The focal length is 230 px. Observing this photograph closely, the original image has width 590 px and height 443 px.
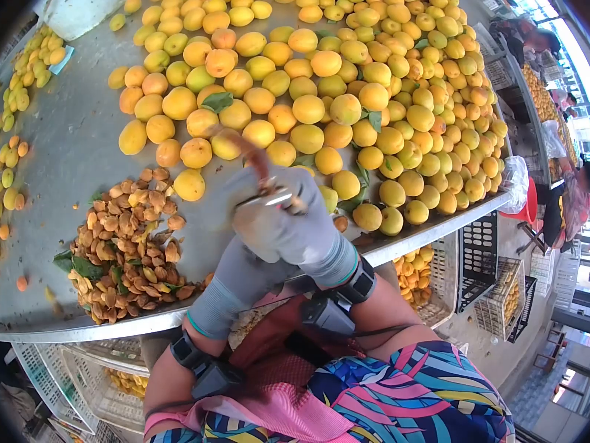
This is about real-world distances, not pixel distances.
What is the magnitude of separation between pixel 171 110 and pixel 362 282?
32.4 centimetres

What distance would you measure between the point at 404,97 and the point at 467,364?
0.433m

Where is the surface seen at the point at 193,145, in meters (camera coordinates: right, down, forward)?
(-0.129, -0.097, 0.256)

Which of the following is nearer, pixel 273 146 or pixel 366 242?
pixel 273 146

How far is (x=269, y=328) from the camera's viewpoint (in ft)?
1.380

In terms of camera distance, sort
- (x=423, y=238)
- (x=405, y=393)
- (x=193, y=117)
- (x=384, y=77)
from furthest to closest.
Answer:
(x=423, y=238) > (x=384, y=77) > (x=193, y=117) > (x=405, y=393)

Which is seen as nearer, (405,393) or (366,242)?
(405,393)

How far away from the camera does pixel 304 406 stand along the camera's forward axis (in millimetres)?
198

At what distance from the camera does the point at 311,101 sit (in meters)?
0.281

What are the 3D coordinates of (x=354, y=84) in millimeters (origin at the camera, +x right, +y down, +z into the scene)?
(98, -232, 324)

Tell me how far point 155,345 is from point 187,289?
0.341ft

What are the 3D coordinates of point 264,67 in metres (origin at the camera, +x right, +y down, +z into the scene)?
(-0.048, -0.236, 0.286)

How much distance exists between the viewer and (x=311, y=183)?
0.544 feet

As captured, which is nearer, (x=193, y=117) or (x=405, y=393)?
(x=405, y=393)

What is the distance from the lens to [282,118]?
11.51 inches

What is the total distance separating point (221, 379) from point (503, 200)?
2.337 feet

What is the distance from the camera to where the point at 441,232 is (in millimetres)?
352

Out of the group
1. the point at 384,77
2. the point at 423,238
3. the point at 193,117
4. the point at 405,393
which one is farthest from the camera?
the point at 423,238

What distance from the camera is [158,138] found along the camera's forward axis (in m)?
0.259

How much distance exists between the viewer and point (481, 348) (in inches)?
44.79

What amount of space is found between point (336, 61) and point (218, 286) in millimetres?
344

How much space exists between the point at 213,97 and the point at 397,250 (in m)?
0.353

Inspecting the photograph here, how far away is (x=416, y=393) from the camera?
0.512ft
